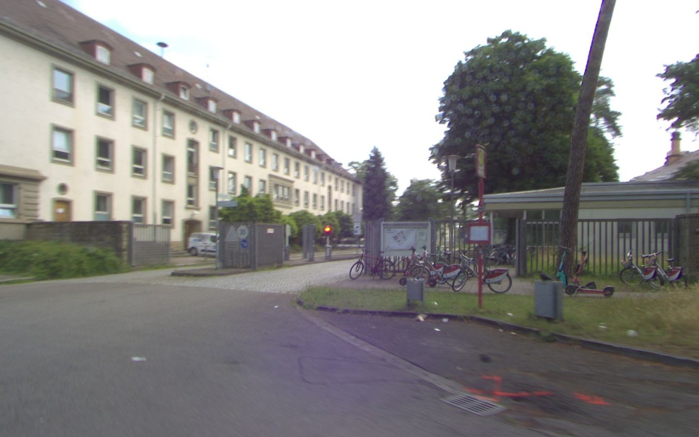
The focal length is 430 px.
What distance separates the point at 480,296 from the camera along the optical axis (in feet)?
36.0

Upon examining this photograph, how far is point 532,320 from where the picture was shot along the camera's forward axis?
300 inches

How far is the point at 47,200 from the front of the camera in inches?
1004

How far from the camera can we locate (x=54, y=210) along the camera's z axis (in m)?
25.9

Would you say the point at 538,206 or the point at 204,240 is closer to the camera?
the point at 538,206

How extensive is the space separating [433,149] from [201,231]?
2027 centimetres

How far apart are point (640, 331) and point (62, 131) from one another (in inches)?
1201

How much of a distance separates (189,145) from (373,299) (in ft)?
103

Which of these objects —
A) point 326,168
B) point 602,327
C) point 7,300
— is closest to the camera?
point 602,327

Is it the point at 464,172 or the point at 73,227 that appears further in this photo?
the point at 464,172

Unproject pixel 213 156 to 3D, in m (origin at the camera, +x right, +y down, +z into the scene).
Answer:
(-12.57, -5.53, 40.44)

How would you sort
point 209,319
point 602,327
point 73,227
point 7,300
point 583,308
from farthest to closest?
1. point 73,227
2. point 7,300
3. point 583,308
4. point 209,319
5. point 602,327

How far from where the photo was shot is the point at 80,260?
64.0ft

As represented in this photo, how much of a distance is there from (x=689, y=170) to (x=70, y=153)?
59026mm

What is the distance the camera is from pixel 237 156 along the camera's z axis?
43993 mm

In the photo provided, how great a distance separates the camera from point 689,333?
6.42 metres

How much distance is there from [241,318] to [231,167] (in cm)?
3633

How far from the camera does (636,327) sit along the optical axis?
6943mm

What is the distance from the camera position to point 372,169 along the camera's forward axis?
8011cm

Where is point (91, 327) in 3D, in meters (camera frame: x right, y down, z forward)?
(-4.43, 1.80, 7.41)

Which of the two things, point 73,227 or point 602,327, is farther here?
point 73,227

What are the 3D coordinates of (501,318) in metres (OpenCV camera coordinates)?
(2.88, 1.82, 8.11)

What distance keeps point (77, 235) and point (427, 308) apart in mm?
21729
